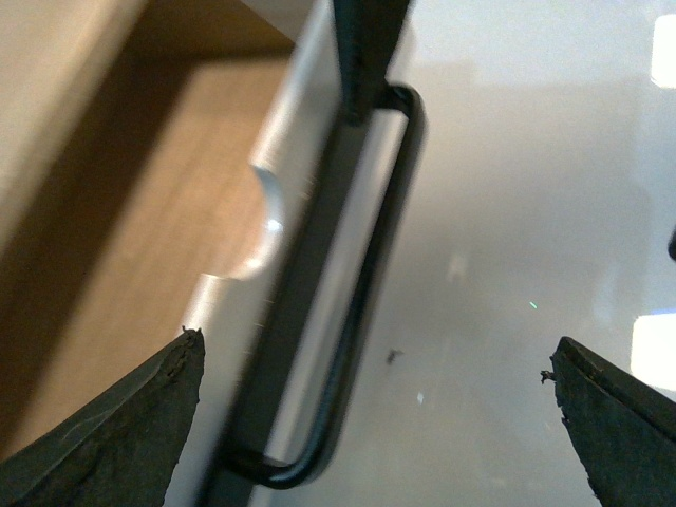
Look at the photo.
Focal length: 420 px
Depth to the handle at (365, 306), please. [m] Roughly is fine. Digits only.
0.14
